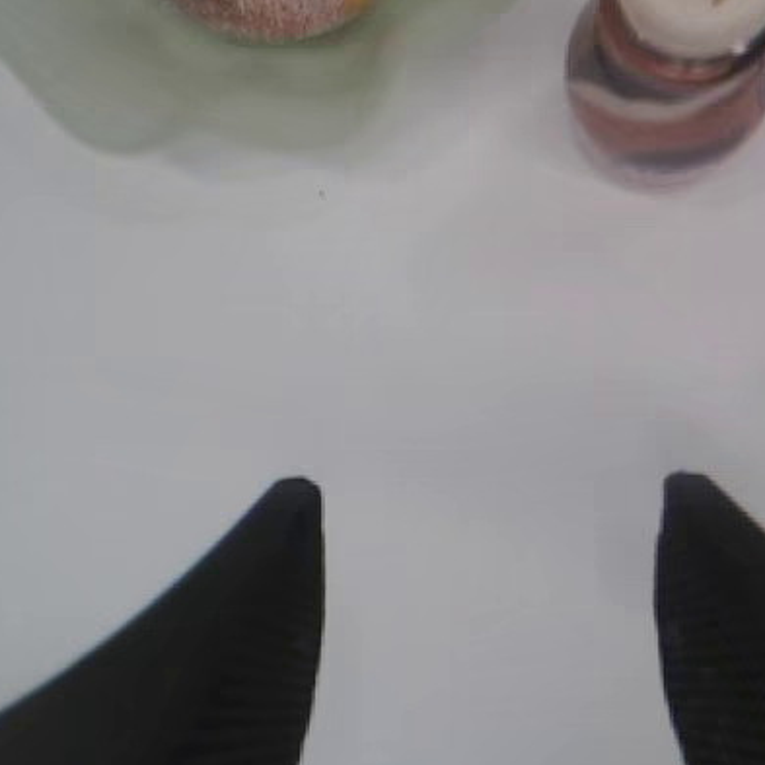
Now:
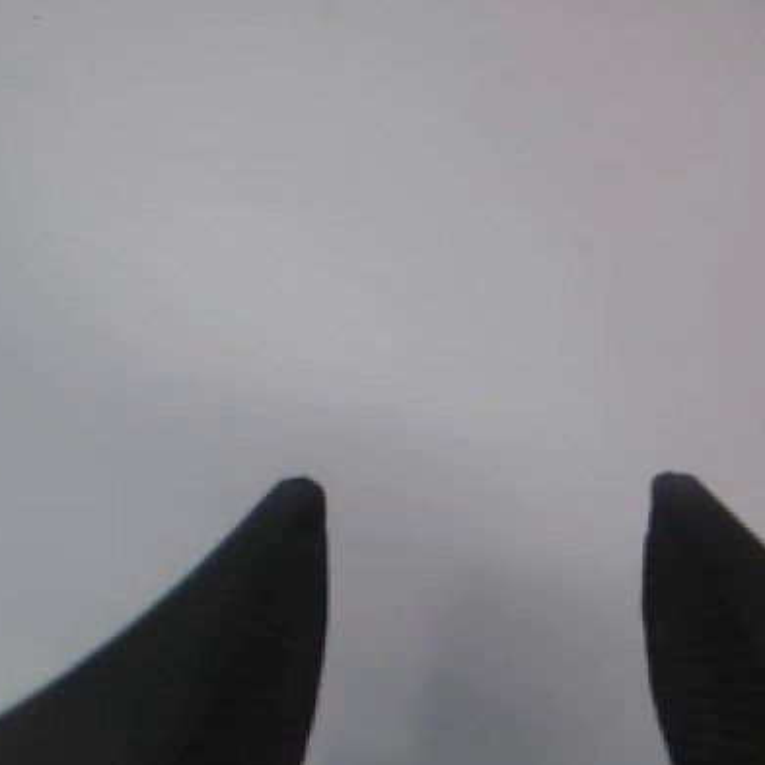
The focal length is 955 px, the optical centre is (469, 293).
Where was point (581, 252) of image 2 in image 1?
hidden
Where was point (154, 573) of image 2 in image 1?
out of view
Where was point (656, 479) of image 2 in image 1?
on the gripper
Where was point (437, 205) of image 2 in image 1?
[548, 551]
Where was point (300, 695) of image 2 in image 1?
on the gripper
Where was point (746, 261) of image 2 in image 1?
out of view
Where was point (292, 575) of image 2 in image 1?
on the gripper
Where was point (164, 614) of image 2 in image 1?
on the gripper
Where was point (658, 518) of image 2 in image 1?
on the gripper
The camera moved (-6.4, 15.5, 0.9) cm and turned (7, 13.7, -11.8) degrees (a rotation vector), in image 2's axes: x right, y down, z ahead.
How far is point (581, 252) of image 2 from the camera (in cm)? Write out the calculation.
Same point in image 1: hidden, so can't triangulate
Estimated depth ~ 31.2 cm
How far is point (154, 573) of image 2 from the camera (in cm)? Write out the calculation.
Same point in image 1: out of view, so can't triangulate
Estimated depth ~ 28.6 cm
